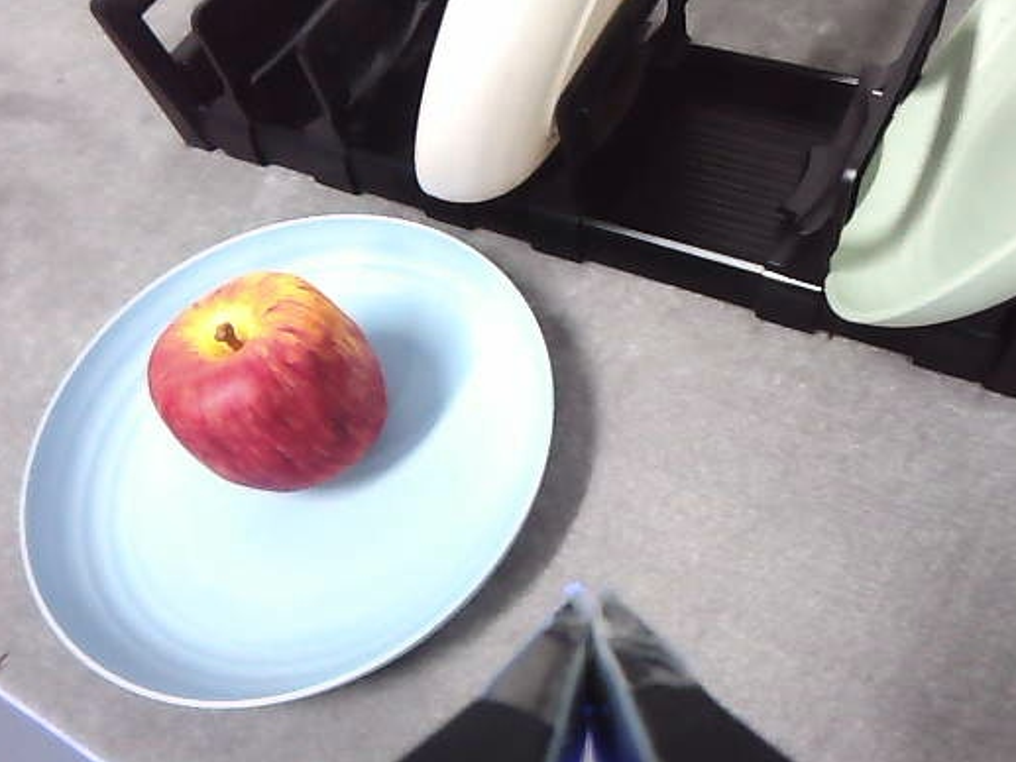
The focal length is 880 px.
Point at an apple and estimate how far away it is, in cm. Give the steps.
Pixel: (264, 376)
Edge pixels: (191, 306), (351, 465)
Size in the image = √((351 - 191)² + (465 - 306)²) = 226 px
Actual size ≈ 7.4 cm
Depth = focal length × actual size / size in the image = 880 × 7.4 / 226 = 28.8 cm
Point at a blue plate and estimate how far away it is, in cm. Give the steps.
Pixel: (207, 592)
Edge pixels: (86, 663), (488, 262)
Size in the image = √((488 - 86)² + (663 - 262)²) = 568 px
Actual size ≈ 19.8 cm
Depth = focal length × actual size / size in the image = 880 × 19.8 / 568 = 30.7 cm
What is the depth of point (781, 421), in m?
0.323
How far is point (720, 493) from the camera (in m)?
0.314
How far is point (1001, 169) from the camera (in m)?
0.296
